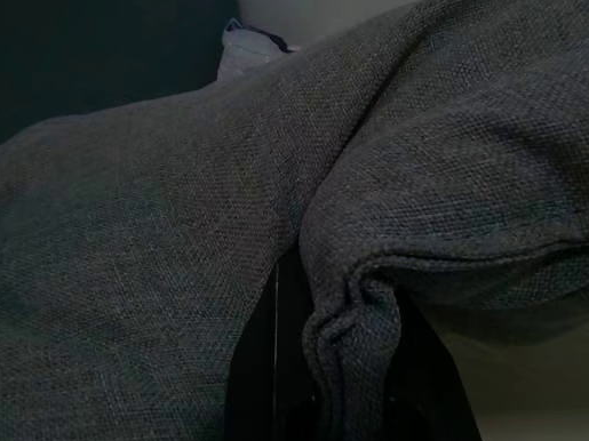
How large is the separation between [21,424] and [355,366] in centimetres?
6.1

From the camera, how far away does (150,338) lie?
3.56 inches

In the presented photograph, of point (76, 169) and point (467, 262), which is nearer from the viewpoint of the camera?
point (467, 262)

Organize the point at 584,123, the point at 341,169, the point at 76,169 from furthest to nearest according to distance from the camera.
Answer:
the point at 76,169
the point at 341,169
the point at 584,123

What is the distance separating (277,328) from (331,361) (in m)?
0.011

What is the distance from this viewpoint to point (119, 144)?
12.7 centimetres

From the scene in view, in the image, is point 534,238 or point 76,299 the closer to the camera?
point 534,238

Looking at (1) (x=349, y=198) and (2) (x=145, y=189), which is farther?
(2) (x=145, y=189)

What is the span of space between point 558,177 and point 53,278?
10.0 centimetres

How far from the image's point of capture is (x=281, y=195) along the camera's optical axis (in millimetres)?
102

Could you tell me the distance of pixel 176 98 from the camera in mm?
140

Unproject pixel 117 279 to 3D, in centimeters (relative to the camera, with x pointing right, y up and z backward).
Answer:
(-3.8, -1.2, -9.8)

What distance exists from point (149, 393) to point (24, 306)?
0.038 metres

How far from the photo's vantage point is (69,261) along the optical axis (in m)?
0.103

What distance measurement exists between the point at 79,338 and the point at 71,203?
0.128ft

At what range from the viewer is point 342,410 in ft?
0.231

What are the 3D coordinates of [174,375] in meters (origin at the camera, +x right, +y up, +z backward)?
(-0.022, -0.028, -0.086)

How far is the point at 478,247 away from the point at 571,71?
0.109ft

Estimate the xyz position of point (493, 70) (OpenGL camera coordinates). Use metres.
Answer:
(0.038, 0.029, -0.087)

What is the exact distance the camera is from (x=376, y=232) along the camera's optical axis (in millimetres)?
70

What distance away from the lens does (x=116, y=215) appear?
0.108 metres

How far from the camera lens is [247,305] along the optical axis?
9.3cm

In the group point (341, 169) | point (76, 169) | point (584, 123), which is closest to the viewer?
point (584, 123)
